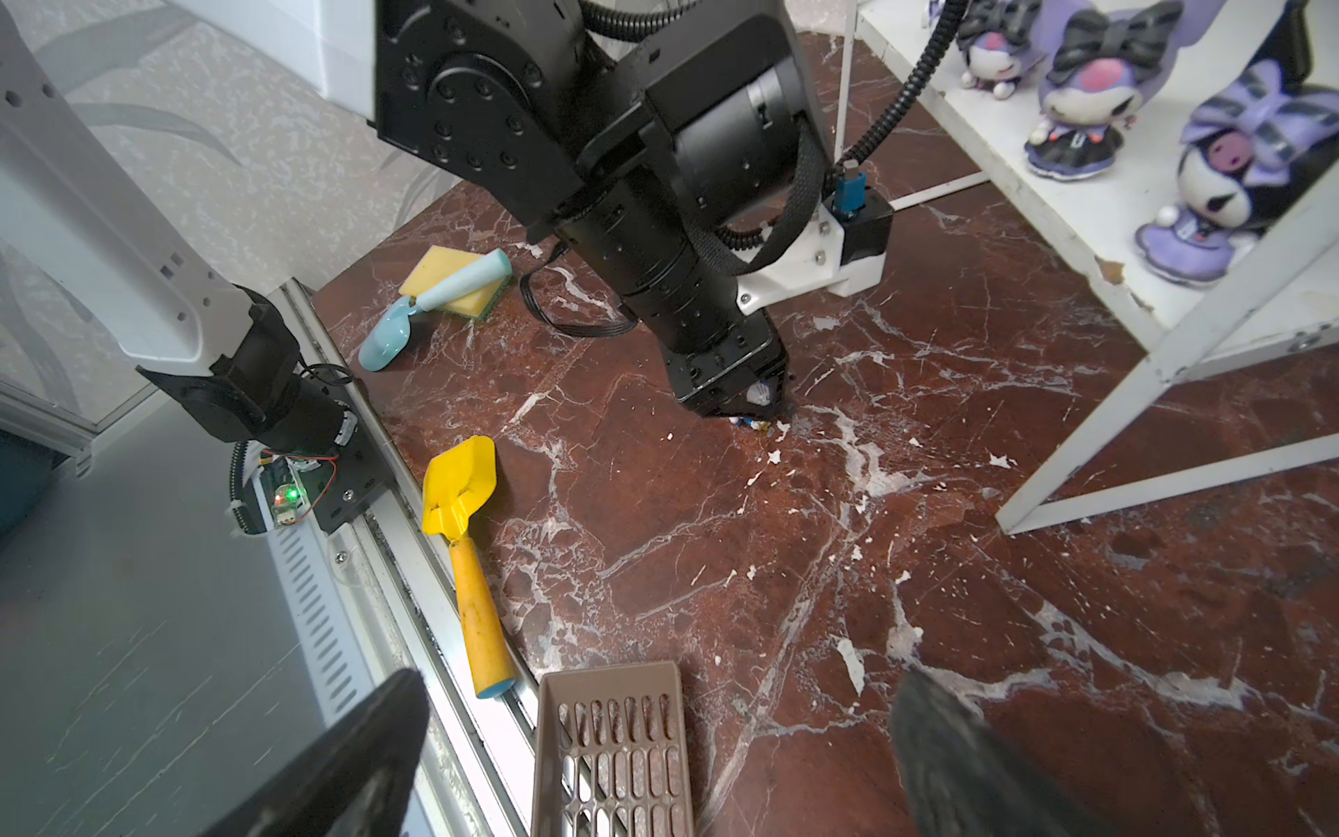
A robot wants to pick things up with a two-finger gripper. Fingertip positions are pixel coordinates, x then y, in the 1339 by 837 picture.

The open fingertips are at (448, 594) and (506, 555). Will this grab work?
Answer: Yes

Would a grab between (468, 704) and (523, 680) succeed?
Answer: No

